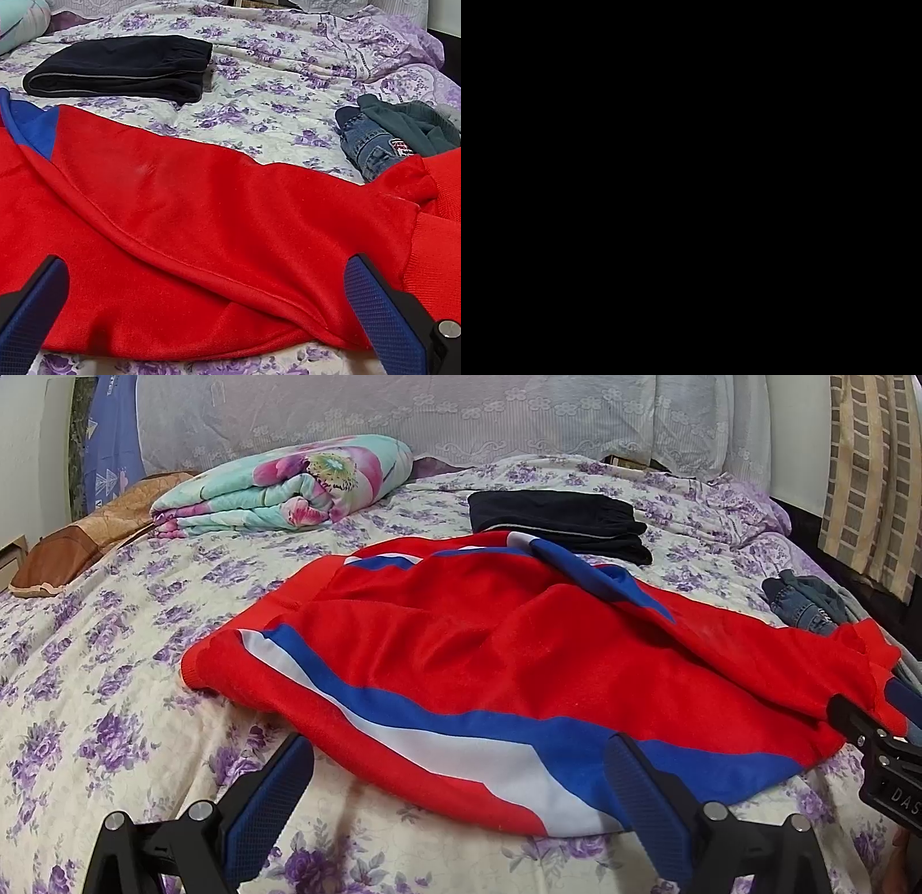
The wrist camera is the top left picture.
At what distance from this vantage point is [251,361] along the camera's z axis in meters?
0.141

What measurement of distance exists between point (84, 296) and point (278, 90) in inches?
17.74

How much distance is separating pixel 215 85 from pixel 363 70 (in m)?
0.331

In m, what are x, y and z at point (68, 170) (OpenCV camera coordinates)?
(-0.107, -0.010, 0.209)

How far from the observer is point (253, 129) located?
1.207 ft

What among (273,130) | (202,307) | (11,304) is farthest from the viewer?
(273,130)

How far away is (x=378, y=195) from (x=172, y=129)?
0.739 feet

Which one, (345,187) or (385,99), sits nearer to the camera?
(345,187)

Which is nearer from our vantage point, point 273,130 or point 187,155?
point 187,155

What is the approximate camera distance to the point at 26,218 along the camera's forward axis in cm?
18.4

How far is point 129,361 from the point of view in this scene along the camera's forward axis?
12.7 centimetres

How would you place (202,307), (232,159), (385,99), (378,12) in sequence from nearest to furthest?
1. (202,307)
2. (232,159)
3. (385,99)
4. (378,12)

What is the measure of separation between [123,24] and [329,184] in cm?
65.1

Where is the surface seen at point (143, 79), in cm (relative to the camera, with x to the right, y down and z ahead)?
(-11.3, -14.2, 42.3)

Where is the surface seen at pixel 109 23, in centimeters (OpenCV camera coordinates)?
(-27.1, -36.9, 67.6)

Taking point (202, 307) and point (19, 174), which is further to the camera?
point (19, 174)

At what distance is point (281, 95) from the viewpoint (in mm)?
481

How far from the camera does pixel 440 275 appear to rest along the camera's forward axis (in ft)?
0.480

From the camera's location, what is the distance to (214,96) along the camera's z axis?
450 millimetres

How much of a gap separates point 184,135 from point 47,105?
0.188m

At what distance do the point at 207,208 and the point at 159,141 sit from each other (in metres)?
0.091

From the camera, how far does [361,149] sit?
30.0 cm

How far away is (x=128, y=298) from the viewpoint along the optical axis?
153mm
